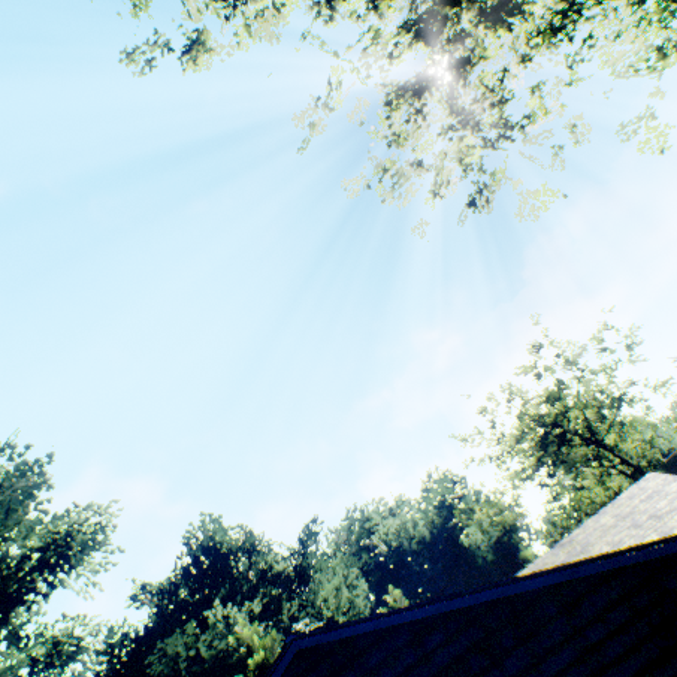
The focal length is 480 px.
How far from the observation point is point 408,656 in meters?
7.84

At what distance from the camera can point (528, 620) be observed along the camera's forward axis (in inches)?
298

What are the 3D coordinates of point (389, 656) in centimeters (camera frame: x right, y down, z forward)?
(79, 525, 792)

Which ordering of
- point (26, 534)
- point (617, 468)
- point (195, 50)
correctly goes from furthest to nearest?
point (617, 468) > point (26, 534) > point (195, 50)

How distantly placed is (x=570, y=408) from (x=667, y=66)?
3681 cm

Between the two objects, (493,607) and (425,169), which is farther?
(425,169)

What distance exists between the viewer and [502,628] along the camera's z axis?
25.0ft

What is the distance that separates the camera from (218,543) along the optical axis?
49497mm

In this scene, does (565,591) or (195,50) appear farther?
(195,50)

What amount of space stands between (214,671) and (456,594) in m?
36.5

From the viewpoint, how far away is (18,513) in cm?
2869

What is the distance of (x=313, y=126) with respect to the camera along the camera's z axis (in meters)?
11.5

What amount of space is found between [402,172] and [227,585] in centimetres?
4041

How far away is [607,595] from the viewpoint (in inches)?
292

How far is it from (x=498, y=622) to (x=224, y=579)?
4879 centimetres

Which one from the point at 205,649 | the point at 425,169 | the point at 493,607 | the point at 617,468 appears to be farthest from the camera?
the point at 617,468

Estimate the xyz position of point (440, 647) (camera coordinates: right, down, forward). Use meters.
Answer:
(1.57, 4.95, 7.76)

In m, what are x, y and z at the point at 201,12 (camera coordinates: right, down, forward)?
(-3.78, -8.79, 12.72)

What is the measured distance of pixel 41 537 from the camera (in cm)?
2691

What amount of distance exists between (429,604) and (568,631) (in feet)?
6.55

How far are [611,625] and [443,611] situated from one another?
2.34 metres

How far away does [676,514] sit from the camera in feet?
54.5

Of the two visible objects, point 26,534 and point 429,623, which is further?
point 26,534
